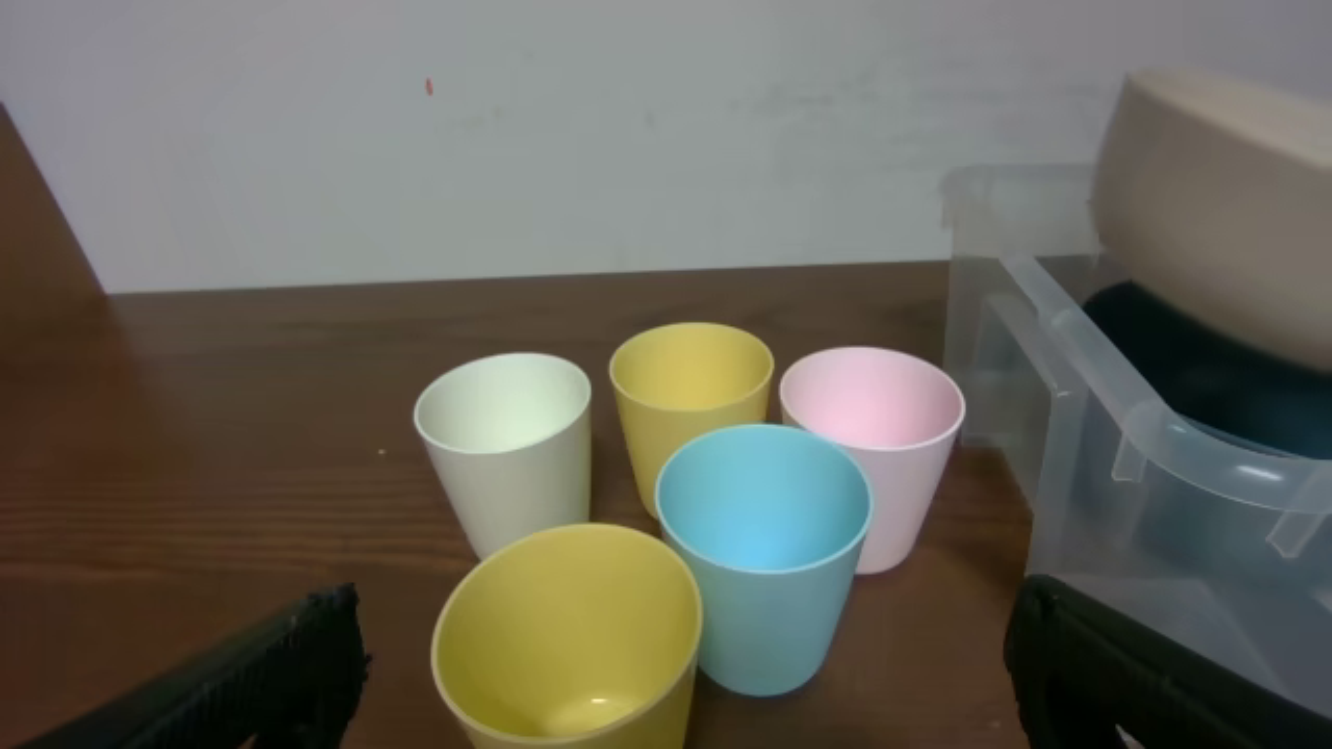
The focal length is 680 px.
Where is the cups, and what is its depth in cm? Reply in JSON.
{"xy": [760, 546], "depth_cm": 28.9}
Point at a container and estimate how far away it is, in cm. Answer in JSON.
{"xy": [1083, 489], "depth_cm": 25.2}
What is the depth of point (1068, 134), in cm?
53.3
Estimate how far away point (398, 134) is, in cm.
53.2
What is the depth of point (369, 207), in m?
0.56
